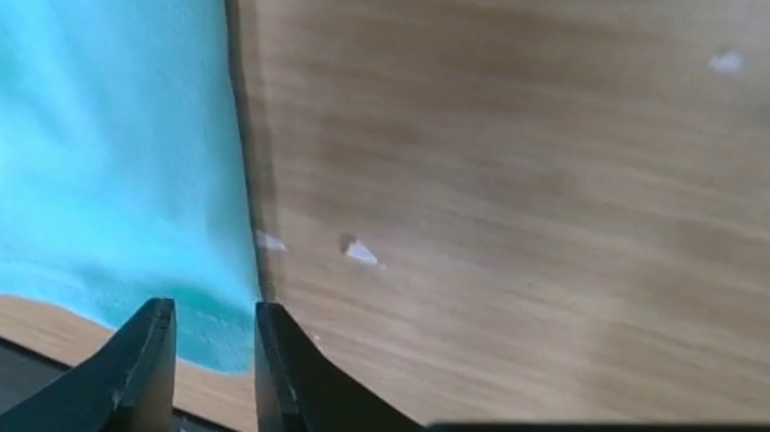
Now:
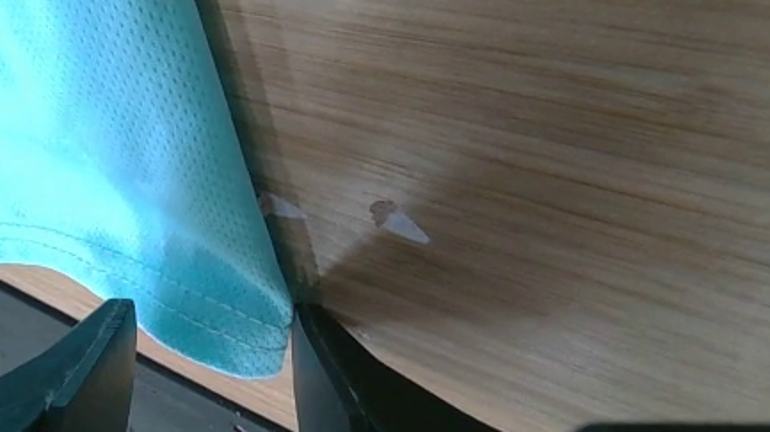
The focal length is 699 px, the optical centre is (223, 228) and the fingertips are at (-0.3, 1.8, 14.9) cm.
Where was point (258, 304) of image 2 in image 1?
[241, 315]
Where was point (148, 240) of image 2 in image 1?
[147, 269]
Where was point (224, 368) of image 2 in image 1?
[210, 367]
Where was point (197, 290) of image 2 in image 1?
[190, 307]
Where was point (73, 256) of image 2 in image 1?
[62, 285]
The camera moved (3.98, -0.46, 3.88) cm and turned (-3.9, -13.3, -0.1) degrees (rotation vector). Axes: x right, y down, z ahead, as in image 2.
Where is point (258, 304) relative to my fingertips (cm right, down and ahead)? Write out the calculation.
Same point in image 1: (241, 315)
Lens distortion: small
Corrected for the turn = (241, 315) rotated by (3.9, 13.3, 0.1) degrees = (407, 269)
Shift in x = 407 − 258 = 149 px
Pixels from centre = 407 − 223 = 184 px
Depth = (focal length × move right − pixels from centre × move ahead) / shift = (699 × 3.98 − 184 × 3.88) / 149 = (2782.02 − 713.92) / 149 = 2068.1 / 149 = 13.9 cm
Right of the camera = (x − centre x) × depth / focal length = (258 − 223) × 13.9 / 699 = 0.7 cm
Down from the camera = (y − centre y) × depth / focal length = (304 − 228) × 13.9 / 699 = 1.5 cm
From the fingertips = (right, down, depth) − fingertips = (0.7, 1.5, 13.9) − (-0.3, 1.8, 14.9) = (1.0, -0.3, -1.0) cm
Between the fingers? yes
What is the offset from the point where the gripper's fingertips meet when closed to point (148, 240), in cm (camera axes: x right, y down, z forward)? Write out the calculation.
Same point in image 1: (147, 269)
Lens distortion: small
Corrected for the turn = (147, 269) rotated by (3.9, 13.3, 0.1) degrees = (310, 221)
Shift in x = 310 − 148 = 162 px
Pixels from centre = 310 − 223 = 87 px
Depth = (focal length × move right − pixels from centre × move ahead) / shift = (699 × 3.98 − 87 × 3.88) / 162 = (2782.02 − 337.56) / 162 = 2444.46 / 162 = 15.1 cm
Right of the camera = (x − centre x) × depth / focal length = (148 − 223) × 15.1 / 699 = -1.6 cm
Down from the camera = (y − centre y) × depth / focal length = (240 − 228) × 15.1 / 699 = 0.3 cm
From the fingertips = (right, down, depth) − fingertips = (-1.6, 0.3, 15.1) − (-0.3, 1.8, 14.9) = (-1.3, -1.5, 0.2) cm
Between the fingers? maybe
